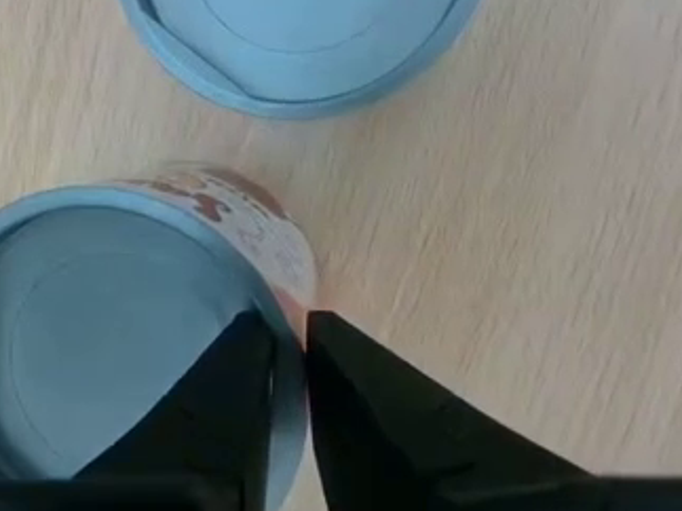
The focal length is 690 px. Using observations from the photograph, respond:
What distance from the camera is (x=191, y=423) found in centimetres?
6.8

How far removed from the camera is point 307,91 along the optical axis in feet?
0.40

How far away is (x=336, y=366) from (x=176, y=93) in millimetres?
88

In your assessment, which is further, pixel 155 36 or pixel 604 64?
pixel 604 64

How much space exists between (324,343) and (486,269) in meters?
0.07

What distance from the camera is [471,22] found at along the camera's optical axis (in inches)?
5.71

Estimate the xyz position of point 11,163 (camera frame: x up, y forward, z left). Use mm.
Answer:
(22, 152, 79)

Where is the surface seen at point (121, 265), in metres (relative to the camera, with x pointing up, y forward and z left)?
(-0.002, 0.107, 0.036)

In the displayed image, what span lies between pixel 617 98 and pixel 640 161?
0.045 ft

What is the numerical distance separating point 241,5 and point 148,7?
0.02m

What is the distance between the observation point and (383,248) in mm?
155

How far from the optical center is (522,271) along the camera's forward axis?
155 mm

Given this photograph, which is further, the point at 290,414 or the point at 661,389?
the point at 661,389

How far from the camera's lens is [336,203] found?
0.15 metres

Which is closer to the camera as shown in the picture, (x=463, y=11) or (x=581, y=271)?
(x=463, y=11)

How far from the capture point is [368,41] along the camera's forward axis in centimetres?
12.0

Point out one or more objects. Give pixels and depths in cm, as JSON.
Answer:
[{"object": "shelf board", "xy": [554, 260], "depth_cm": 15.5}, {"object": "orange-labelled can", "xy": [93, 328], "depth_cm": 10.9}]

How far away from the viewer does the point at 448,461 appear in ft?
0.21
